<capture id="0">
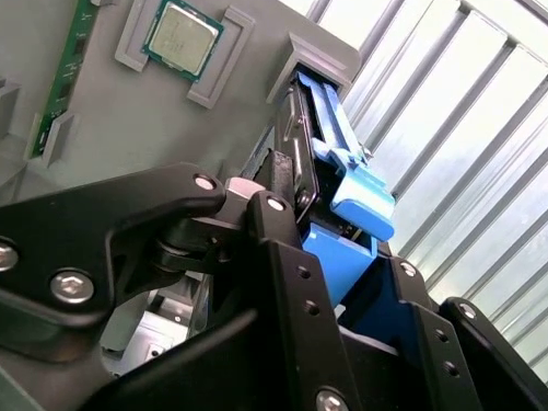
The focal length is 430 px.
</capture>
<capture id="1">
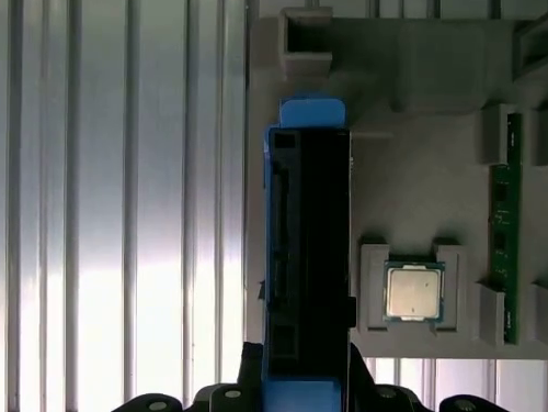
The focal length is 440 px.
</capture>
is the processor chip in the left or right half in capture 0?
Left.

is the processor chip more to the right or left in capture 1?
Right.

